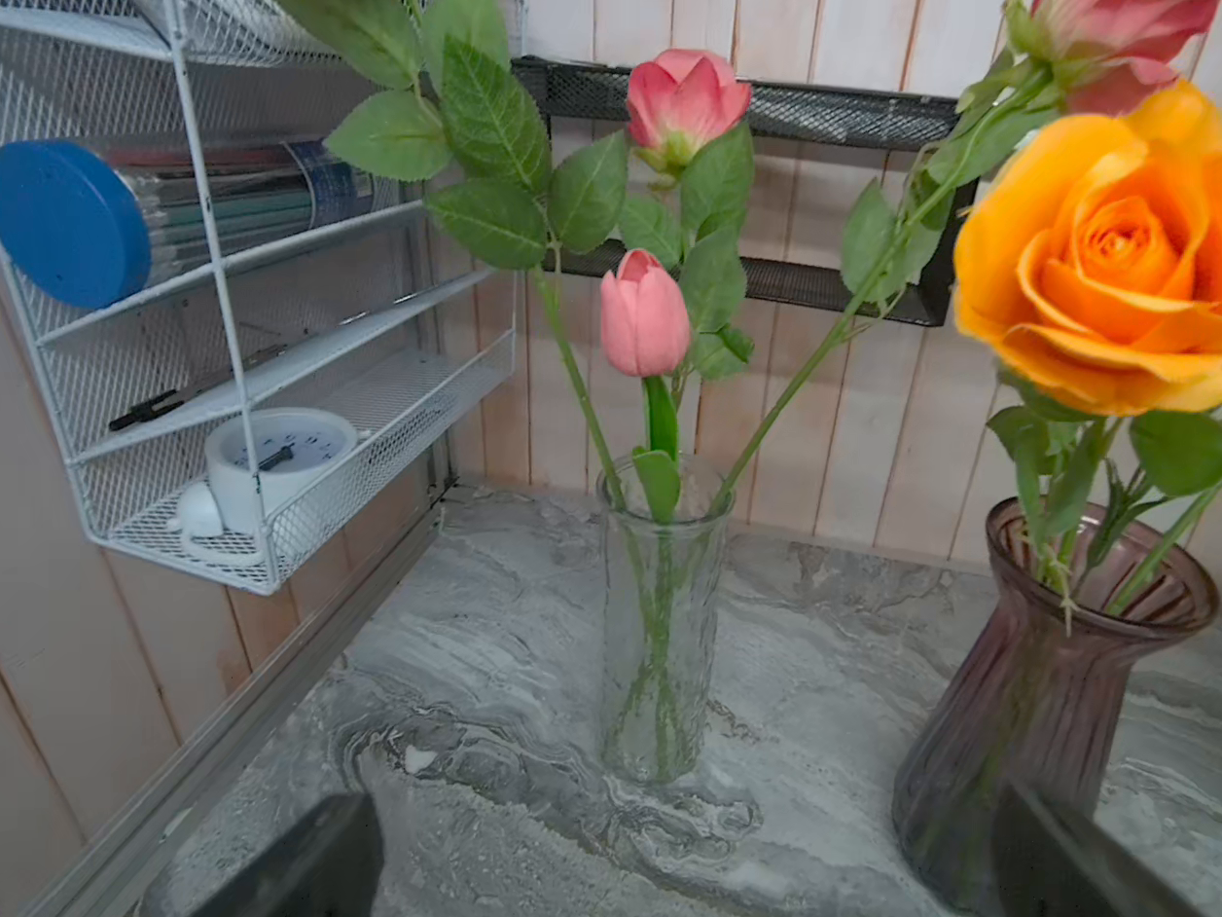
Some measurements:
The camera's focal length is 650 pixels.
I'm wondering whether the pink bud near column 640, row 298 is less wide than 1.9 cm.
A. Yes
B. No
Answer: B.
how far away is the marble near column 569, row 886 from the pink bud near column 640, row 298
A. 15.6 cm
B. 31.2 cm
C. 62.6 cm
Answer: B.
